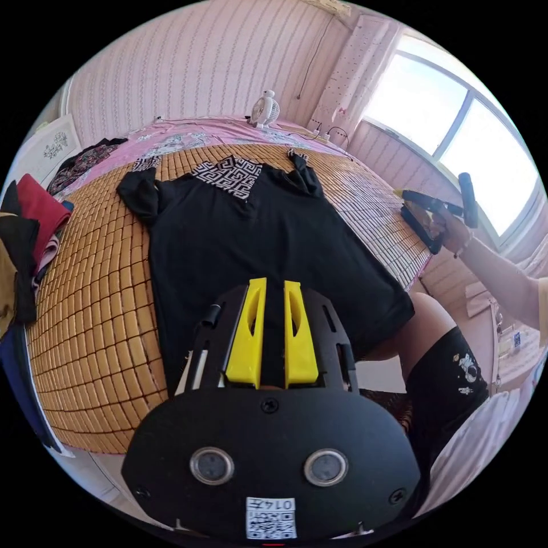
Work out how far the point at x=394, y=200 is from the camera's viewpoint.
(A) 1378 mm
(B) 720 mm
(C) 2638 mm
B
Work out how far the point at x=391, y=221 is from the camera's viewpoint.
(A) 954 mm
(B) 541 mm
B
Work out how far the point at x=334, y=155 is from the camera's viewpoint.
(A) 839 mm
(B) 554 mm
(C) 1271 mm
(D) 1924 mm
A
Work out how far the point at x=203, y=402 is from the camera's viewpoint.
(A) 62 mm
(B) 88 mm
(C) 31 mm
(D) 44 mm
D
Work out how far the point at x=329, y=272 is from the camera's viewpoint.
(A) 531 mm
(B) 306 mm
B
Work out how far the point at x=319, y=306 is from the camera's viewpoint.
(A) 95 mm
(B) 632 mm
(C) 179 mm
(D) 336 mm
A
